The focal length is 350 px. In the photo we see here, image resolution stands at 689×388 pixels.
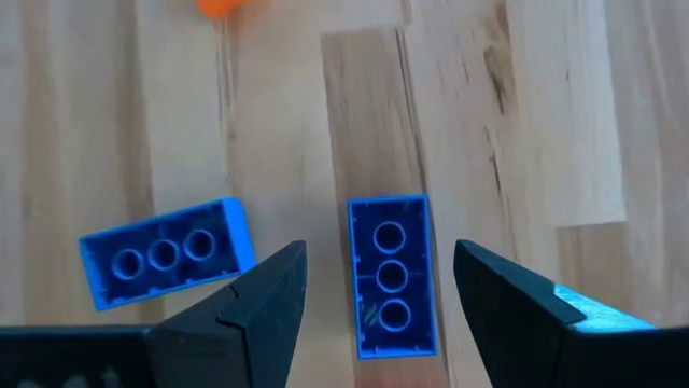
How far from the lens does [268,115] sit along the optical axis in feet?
0.55

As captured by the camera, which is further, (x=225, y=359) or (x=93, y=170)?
(x=93, y=170)

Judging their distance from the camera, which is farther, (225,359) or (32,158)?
(32,158)

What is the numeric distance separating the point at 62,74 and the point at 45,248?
0.09 m

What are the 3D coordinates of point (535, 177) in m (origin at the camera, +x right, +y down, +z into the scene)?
(0.086, -0.008, 0.162)

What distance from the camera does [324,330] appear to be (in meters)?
0.17

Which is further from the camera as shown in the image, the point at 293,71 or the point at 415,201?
the point at 293,71

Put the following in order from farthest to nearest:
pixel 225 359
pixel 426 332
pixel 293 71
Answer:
pixel 293 71 → pixel 426 332 → pixel 225 359

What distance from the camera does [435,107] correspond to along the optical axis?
0.16 m

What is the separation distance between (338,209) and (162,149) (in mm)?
90

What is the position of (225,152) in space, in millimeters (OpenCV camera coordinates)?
(-60, -20, 167)

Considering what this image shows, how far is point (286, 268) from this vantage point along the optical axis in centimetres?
8.2

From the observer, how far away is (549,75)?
0.16 m

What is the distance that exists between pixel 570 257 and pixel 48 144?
255mm

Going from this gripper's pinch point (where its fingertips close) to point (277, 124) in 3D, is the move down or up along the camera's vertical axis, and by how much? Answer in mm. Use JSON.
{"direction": "up", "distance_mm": 52}

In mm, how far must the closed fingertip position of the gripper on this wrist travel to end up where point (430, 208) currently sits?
61

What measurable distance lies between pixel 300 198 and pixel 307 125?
3.5cm

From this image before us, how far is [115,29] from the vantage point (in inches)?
6.62

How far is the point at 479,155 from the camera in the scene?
6.42 inches

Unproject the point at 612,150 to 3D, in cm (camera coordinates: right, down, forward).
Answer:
(12.1, -2.0, 16.1)

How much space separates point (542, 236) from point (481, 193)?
34 mm

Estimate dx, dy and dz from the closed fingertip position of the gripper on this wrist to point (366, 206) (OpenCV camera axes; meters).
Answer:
(-0.004, -0.013, 0.037)

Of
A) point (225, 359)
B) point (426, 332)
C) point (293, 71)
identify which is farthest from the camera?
point (293, 71)

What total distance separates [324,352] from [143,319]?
89mm

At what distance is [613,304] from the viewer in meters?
0.16

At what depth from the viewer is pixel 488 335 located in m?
0.08

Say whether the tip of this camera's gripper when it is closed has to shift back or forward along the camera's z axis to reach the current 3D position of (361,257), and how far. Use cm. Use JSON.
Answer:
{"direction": "forward", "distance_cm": 3.7}
